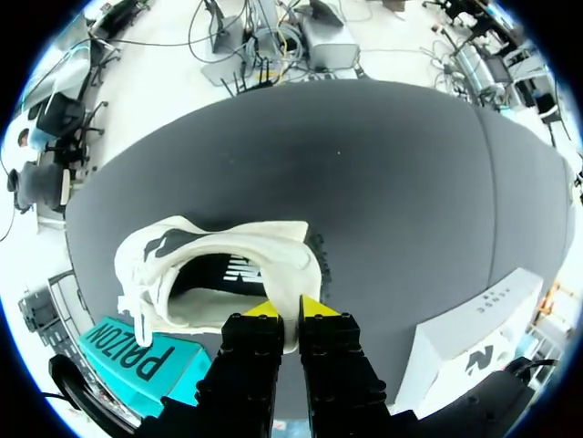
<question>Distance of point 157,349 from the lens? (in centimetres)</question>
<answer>24.6 centimetres</answer>
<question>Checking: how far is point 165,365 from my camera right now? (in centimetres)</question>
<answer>20.7 centimetres</answer>
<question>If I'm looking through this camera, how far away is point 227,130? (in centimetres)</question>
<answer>23.2 centimetres</answer>
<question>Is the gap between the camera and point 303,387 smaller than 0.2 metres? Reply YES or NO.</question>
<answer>NO</answer>
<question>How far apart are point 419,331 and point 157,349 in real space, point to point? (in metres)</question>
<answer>0.481 metres</answer>
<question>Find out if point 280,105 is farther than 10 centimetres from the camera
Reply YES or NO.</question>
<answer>YES</answer>
